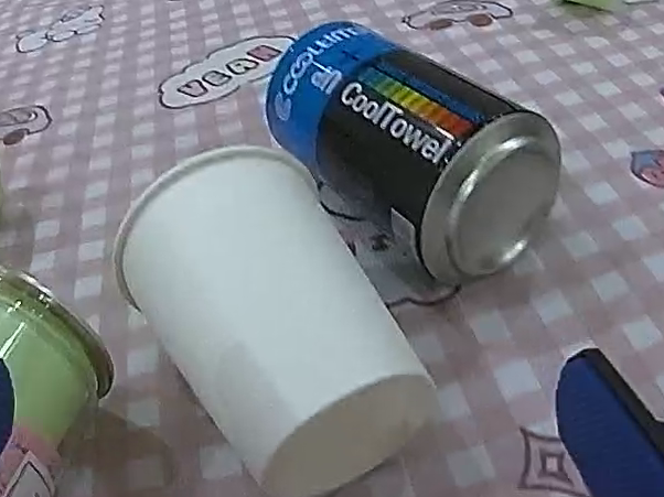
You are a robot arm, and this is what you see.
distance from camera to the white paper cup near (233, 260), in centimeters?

approximately 18.4 cm

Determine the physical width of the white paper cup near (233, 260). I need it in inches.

approximately 2.3 in

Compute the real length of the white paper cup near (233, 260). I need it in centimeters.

approximately 10.5 cm

